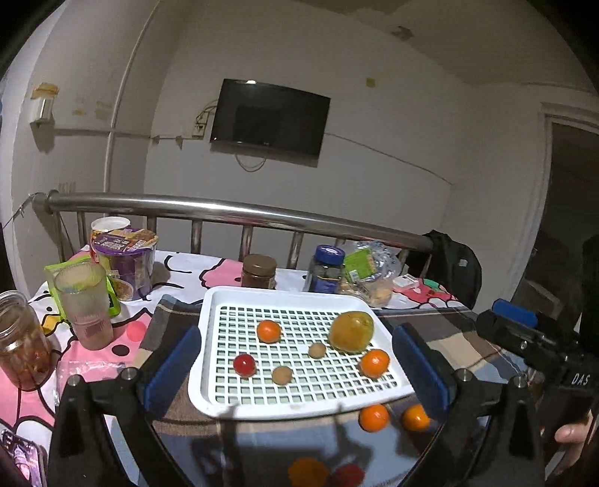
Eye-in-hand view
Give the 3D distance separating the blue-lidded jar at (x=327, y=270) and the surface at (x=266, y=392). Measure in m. The distance is about 0.271 m.
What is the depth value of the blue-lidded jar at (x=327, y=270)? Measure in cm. Close to 46.0 cm.
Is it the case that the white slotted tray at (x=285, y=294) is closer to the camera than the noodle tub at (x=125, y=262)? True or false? False
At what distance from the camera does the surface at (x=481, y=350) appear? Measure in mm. The camera is 394 mm from the surface at (x=481, y=350).
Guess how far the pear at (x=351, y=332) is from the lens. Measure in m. Roughly 0.322 m.
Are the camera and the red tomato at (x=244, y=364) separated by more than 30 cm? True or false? False
